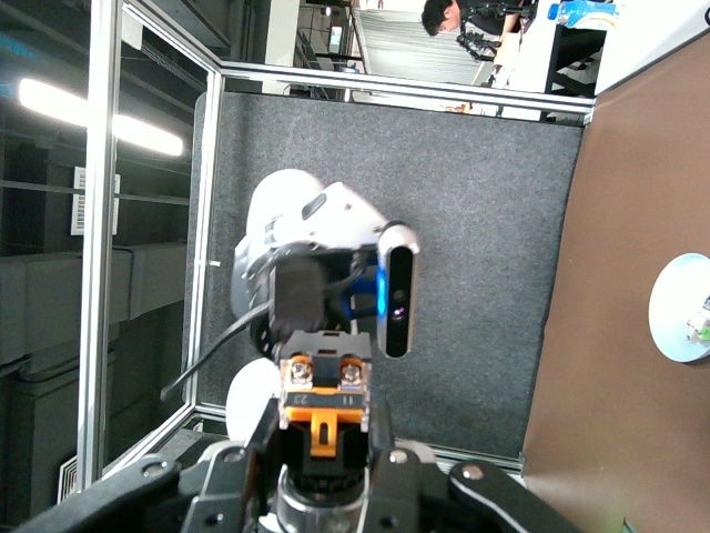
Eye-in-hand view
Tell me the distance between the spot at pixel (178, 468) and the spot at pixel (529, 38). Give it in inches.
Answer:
Straight line: 107 in.
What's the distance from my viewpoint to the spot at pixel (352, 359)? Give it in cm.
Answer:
It's 15 cm away.
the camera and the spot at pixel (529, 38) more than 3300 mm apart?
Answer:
No
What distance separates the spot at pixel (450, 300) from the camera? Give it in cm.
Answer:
Somewhere near 145 cm.
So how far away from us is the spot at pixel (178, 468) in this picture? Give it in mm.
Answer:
Around 114 mm.
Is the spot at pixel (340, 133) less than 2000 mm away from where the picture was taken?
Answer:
Yes
